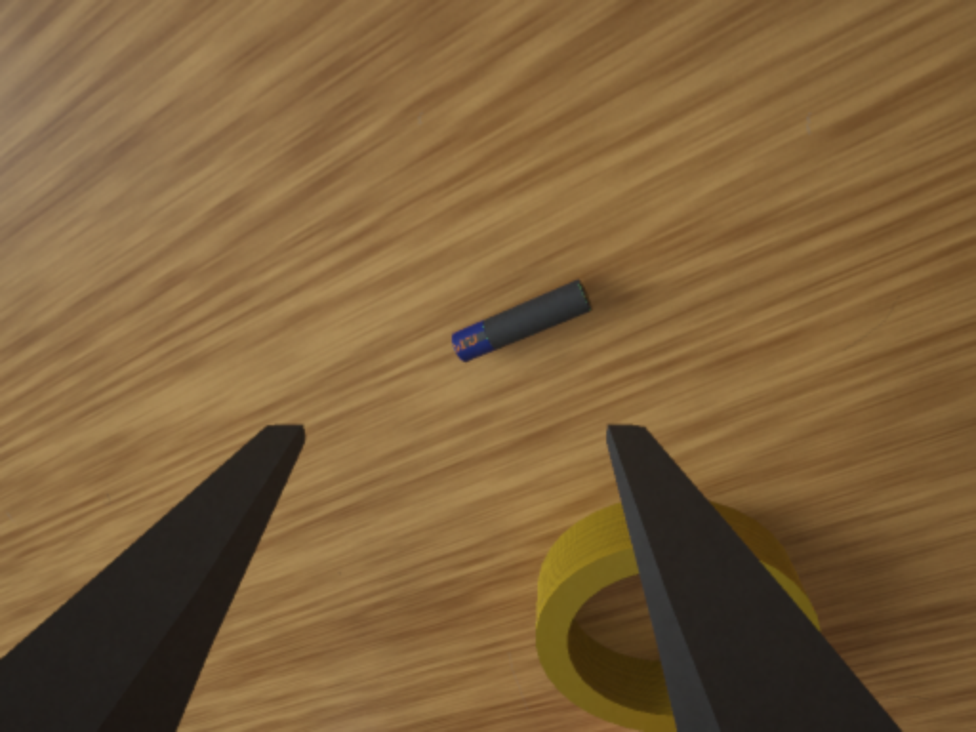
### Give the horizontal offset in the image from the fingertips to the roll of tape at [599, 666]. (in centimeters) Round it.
5 cm to the right

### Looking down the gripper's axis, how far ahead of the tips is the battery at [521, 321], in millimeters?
about 55 mm

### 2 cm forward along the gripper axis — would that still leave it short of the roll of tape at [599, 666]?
yep

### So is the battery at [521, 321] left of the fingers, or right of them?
right

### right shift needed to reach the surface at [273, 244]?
nope

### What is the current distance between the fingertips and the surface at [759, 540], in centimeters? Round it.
about 13 cm

